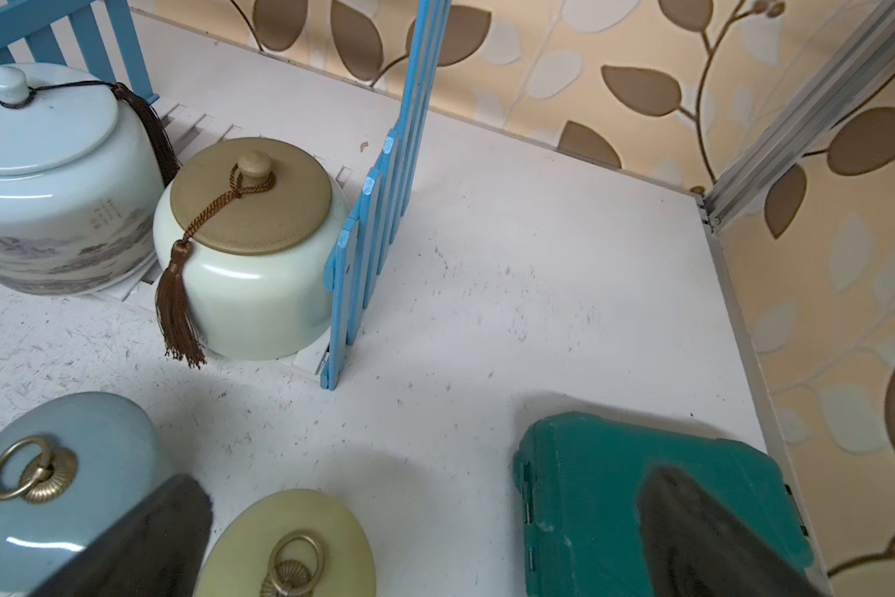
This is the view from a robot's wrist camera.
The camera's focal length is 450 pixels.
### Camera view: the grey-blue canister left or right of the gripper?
left

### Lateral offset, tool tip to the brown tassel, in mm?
left by 148

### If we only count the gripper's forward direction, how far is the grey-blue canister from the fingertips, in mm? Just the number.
67

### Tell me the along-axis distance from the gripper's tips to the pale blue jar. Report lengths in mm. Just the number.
181

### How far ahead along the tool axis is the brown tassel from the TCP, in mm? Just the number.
165

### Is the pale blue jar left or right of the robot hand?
left

